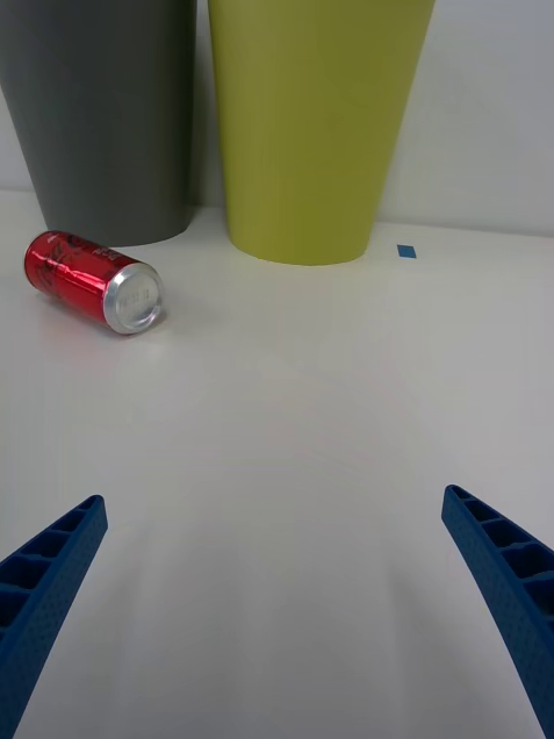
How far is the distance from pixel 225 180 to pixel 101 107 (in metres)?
0.127

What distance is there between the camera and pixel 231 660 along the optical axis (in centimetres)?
16.3

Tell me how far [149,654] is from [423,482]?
0.150 m

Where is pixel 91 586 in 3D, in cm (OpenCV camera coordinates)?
(-7.5, 8.7, 18.1)

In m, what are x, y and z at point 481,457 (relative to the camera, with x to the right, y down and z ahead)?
(0.115, 0.049, 0.256)

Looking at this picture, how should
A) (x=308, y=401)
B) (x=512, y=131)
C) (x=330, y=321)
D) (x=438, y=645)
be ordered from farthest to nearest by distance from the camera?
(x=512, y=131), (x=330, y=321), (x=308, y=401), (x=438, y=645)

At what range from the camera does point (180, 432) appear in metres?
0.256

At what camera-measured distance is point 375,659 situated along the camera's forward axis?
0.166 meters

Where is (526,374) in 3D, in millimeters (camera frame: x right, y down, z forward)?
(179, 4, 326)

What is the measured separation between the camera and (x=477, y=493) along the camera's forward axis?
23.3 cm

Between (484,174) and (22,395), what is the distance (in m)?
0.562

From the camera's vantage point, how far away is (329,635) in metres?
0.172

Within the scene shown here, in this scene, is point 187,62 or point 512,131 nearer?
point 187,62

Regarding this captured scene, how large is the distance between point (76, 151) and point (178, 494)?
33.8cm

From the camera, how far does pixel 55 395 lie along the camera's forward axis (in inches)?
10.83

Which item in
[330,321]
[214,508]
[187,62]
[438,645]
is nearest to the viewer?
[438,645]

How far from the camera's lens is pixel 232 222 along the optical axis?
1.563 feet

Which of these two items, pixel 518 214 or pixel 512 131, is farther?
pixel 518 214

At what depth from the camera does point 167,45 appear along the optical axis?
0.384 metres

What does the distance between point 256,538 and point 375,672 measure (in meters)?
0.070

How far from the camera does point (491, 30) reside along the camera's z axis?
47.6cm

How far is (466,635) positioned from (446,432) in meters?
0.119
